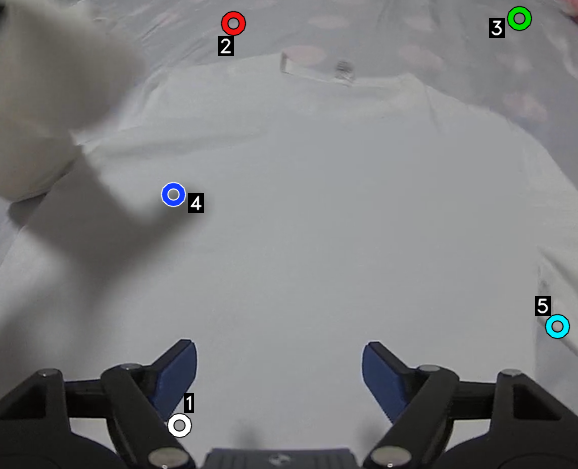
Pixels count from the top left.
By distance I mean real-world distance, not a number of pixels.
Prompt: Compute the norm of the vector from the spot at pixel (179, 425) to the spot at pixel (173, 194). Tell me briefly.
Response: approx 0.206 metres

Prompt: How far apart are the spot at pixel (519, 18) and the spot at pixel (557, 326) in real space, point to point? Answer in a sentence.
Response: They're about 0.758 metres apart.

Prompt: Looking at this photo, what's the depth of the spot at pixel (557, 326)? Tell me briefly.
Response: Somewhere near 0.247 metres.

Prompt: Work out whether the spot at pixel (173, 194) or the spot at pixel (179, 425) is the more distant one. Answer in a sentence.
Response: It would be the spot at pixel (173, 194).

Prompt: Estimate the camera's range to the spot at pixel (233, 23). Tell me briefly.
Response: Estimated at 0.592 metres.

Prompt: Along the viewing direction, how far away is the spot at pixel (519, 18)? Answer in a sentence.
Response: The depth is 0.637 metres.

